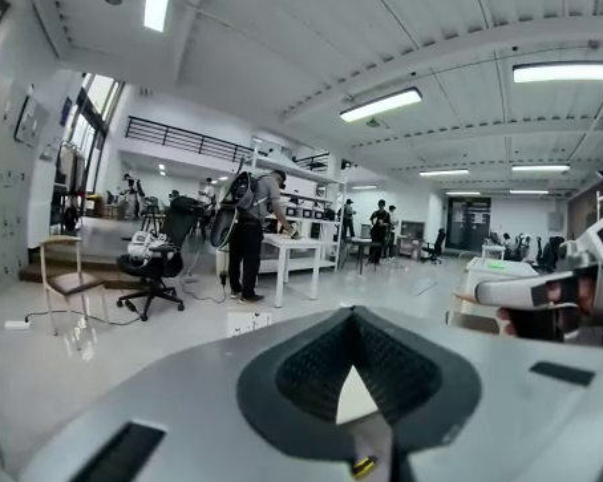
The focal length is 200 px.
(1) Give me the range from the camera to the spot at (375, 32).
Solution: Roughly 124 cm.
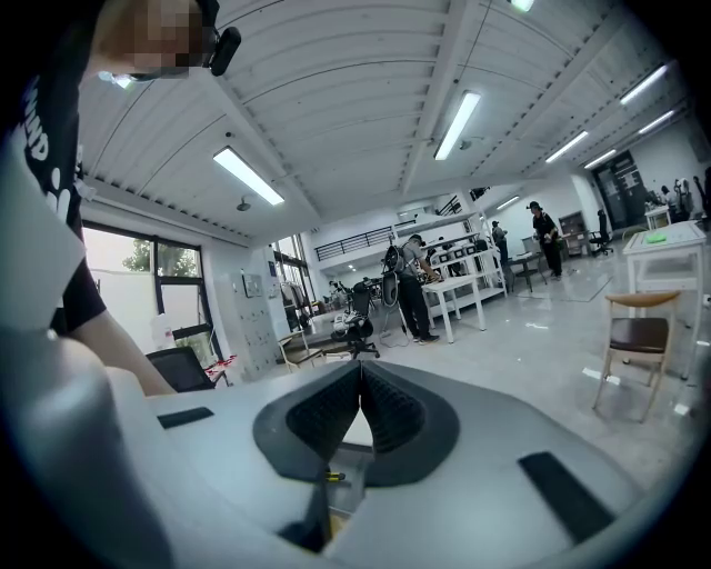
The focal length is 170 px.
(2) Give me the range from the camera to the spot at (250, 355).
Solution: Roughly 246 cm.
